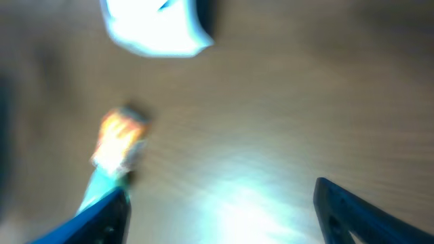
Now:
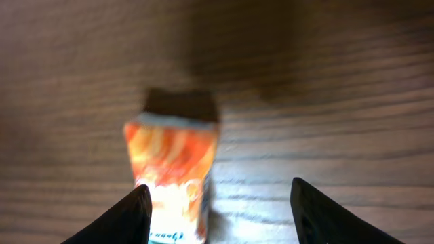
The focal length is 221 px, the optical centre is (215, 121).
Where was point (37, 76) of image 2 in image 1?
[96, 78]
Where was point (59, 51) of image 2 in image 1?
[106, 71]
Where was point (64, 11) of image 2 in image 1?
[113, 55]
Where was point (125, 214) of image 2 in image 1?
on the gripper
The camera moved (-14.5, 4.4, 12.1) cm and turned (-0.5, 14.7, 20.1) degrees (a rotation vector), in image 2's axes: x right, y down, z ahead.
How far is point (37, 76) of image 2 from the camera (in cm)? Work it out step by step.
Same point in image 1: (96, 78)
Lens distortion: small
With the camera's turn undone = (96, 78) rotated by (0.5, -14.7, -20.1) degrees = (-1, 131)
Shift in y = 131 - 76 = 55 px
Pixels from centre = 131 - 121 = 10 px
Depth = (focal length * move down - pixels from centre * move ahead) / shift = (221 * 4.4 - 10 * 12.1) / 55 = (972.4 - 121) / 55 = 851.4 / 55 = 15.5 cm
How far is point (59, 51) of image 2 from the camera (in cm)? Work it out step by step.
Same point in image 1: (106, 71)
Lens distortion: small
With the camera's turn undone = (106, 71) rotated by (0.5, -14.7, -20.1) degrees = (10, 119)
Shift in y = 119 - 51 = 68 px
Pixels from centre = 119 - 121 = -2 px
Depth = (focal length * move down - pixels from centre * move ahead) / shift = (221 * 4.4 - (-2) * 12.1) / 68 = (972.4 - (-24.2)) / 68 = 996.6 / 68 = 14.7 cm
